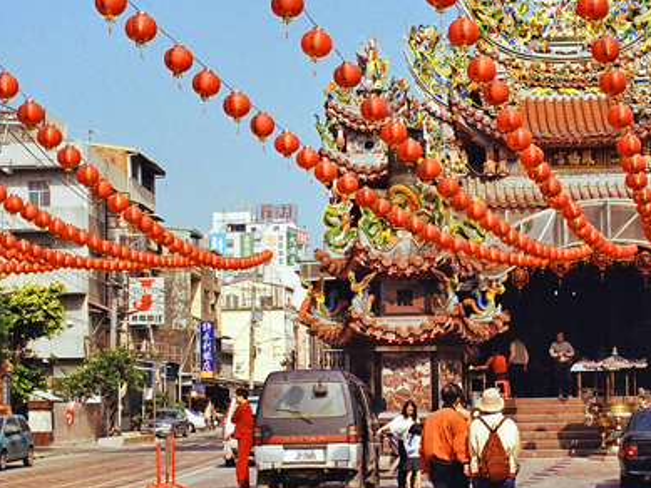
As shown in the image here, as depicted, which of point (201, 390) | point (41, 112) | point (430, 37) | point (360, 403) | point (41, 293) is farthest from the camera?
point (201, 390)

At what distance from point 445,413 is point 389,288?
21866 millimetres

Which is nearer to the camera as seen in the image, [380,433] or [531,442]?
[380,433]

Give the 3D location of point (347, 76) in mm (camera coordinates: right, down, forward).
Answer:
(264, -2037, 14732)

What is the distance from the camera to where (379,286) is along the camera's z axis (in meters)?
34.3

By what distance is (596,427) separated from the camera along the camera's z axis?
30.9m

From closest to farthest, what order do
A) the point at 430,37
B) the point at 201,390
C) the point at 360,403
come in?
the point at 360,403, the point at 430,37, the point at 201,390

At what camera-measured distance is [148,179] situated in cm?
7123

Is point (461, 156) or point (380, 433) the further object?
point (461, 156)

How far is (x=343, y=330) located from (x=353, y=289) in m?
1.22

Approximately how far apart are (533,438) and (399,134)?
633 inches

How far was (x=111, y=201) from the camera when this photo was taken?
803 inches

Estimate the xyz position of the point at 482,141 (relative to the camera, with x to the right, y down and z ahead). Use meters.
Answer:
(5.07, -3.31, 39.06)

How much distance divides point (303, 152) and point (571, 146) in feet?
71.6

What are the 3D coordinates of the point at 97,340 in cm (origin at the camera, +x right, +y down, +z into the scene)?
(-1135, 480, 6034)

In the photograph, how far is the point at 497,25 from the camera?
40040 mm

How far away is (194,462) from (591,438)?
10.6 meters

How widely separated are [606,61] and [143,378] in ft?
143

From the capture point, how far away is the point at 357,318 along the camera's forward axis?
110 ft

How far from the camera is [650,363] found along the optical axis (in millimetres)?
38971

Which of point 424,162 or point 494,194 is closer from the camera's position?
point 424,162

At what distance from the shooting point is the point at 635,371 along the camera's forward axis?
38688mm

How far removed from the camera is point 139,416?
63862 millimetres
